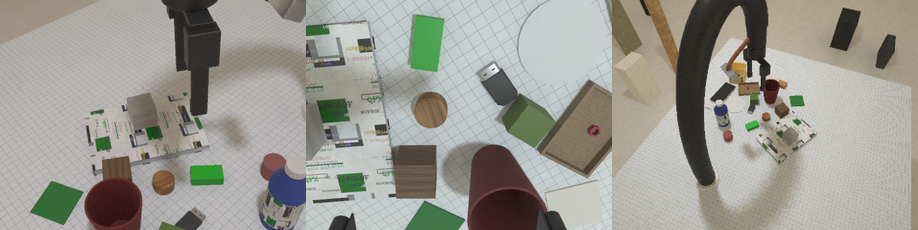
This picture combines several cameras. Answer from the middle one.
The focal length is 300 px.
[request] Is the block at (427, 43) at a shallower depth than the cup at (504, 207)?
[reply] Yes
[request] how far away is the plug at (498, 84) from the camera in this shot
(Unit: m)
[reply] The plug at (498, 84) sits about 0.351 m away.
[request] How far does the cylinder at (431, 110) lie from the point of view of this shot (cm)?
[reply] Roughly 34.7 cm.
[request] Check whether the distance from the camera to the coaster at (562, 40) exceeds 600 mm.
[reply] No
